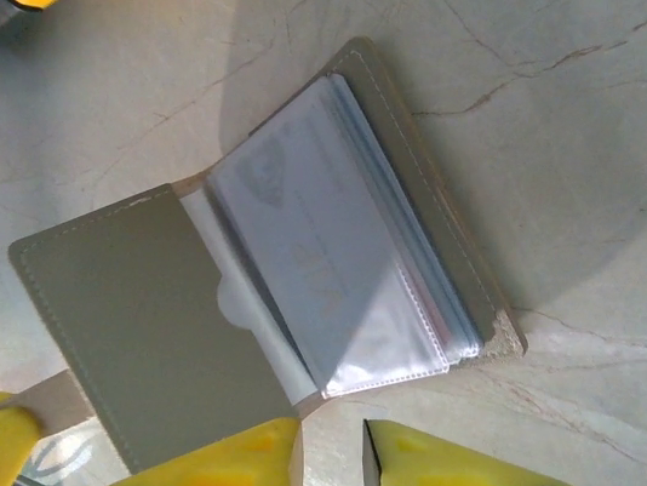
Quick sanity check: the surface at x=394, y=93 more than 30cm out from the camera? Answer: Nope
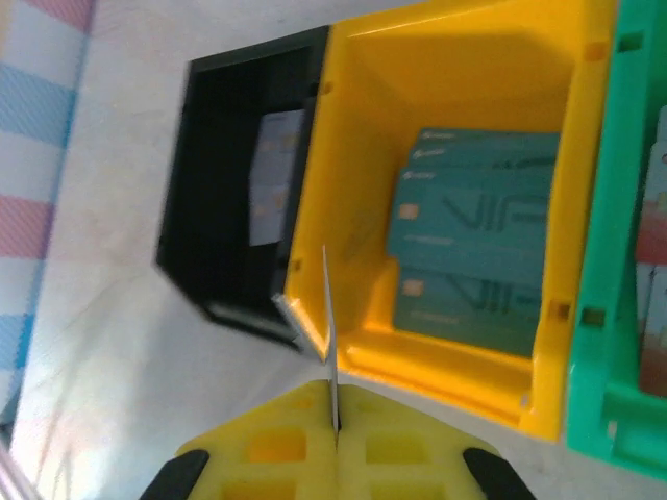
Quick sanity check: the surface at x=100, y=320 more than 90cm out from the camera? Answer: Nope
